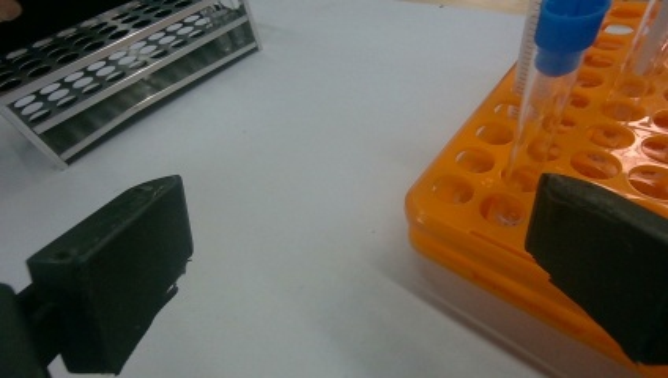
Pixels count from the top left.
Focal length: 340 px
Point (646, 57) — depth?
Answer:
18.2 centimeters
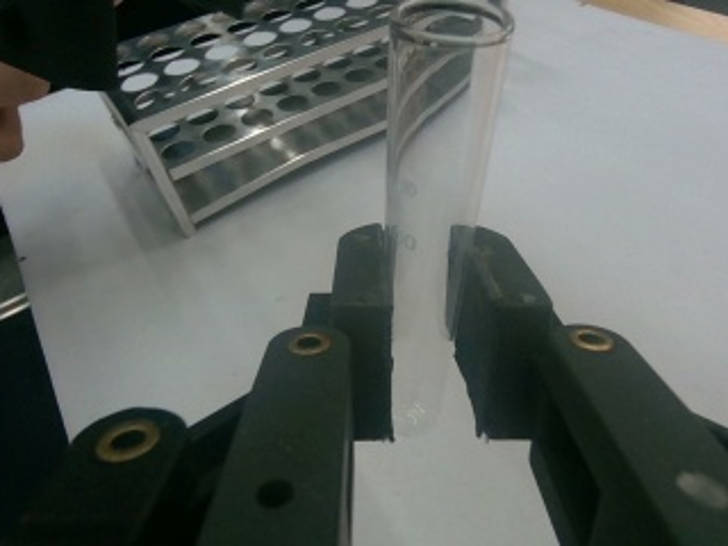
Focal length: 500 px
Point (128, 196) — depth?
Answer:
31.9 centimeters
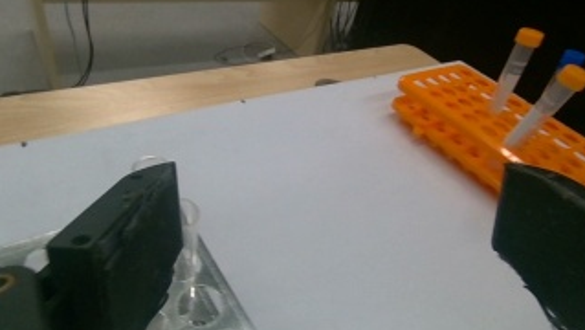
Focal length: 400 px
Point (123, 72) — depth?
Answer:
166.2 centimeters
